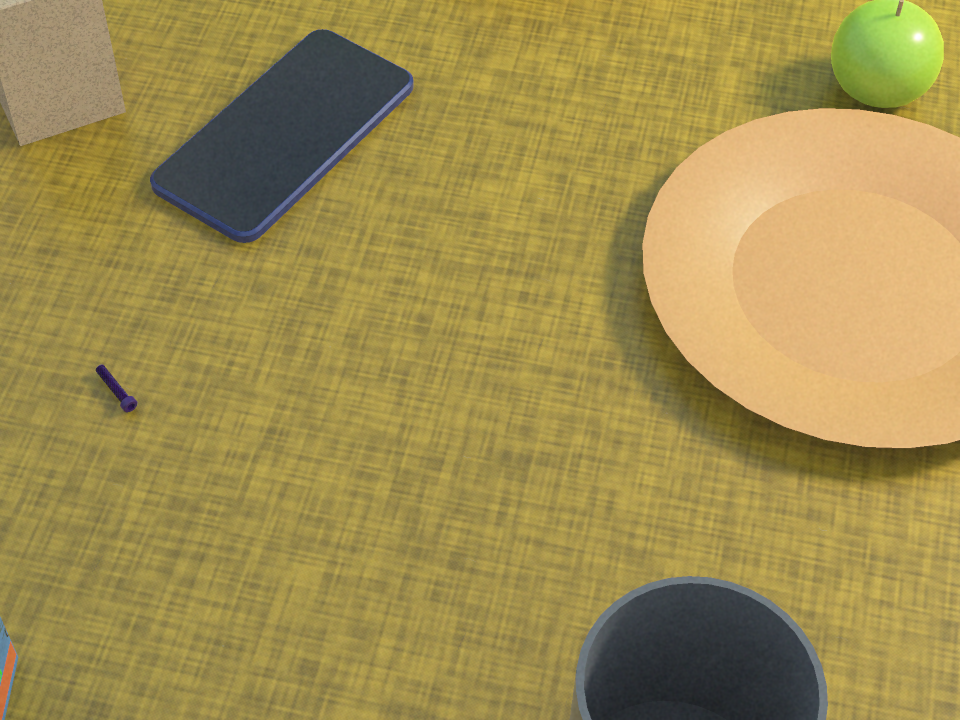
Between the phone at (281,135) and the bolt at (117,389), what's the distance?
A. 17.9 centimeters
B. 12.1 centimeters
A

Can you tell how far pixel (948,139) is from the camera?
A. 90.8 centimeters
B. 190.2 centimeters
A

Find the distance between the plate at (819,273) and the camera.
A. 168.7 centimeters
B. 86.8 centimeters
B

Say how far the plate at (819,273) is from pixel (735,328).
A. 6.1 centimeters
B. 3.8 centimeters
A

The bolt at (117,389) closer than 44 centimeters to the lens?
A. Yes
B. No
B

Compared with the phone at (281,135), is pixel (787,594) farther from the camera?
A. No
B. Yes
A

